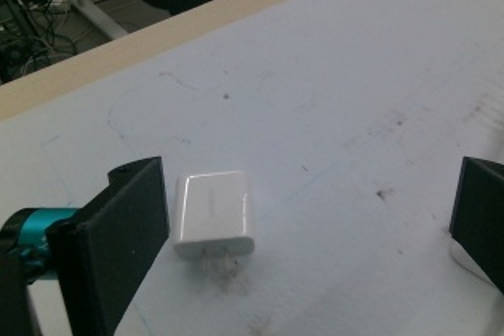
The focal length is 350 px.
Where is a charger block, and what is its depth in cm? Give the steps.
Position in the image: (213, 213)
Opposite edges: (207, 174), (214, 252)
Span in pixels = √((214 - 207)² + (252 - 174)²) = 78 px
Real span ≈ 4.9 cm
Depth = focal length × real span / span in pixels = 350 × 4.9 / 78 = 22.0 cm
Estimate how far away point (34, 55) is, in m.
1.27
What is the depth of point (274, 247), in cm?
22.4
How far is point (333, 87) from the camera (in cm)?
31.6
